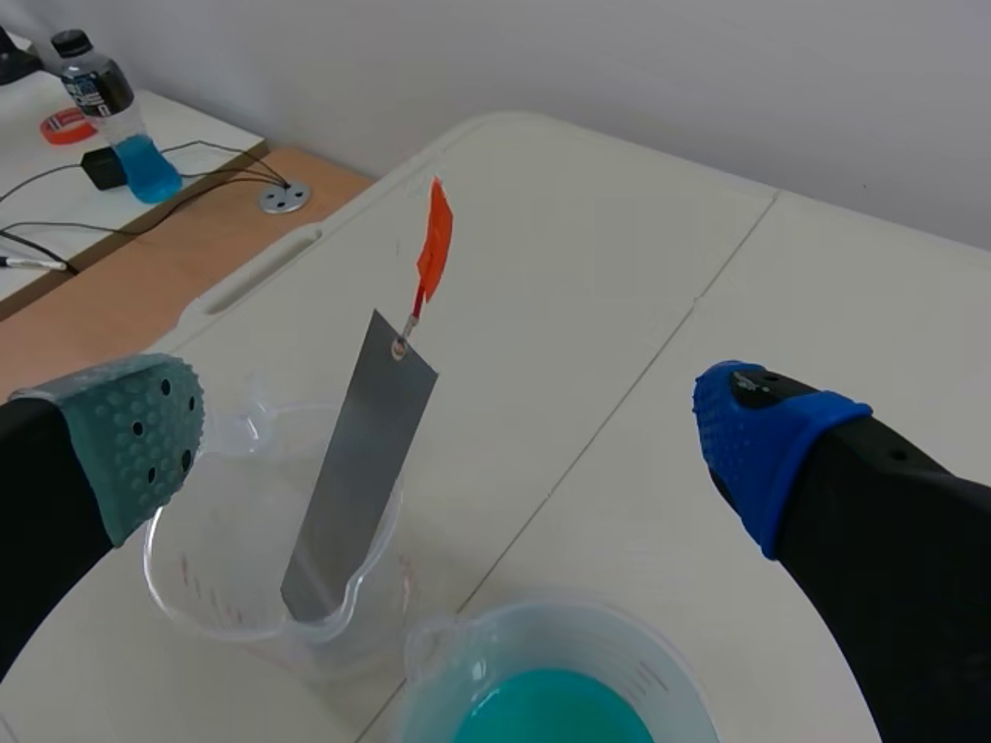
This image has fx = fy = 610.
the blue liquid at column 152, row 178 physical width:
2.3 inches
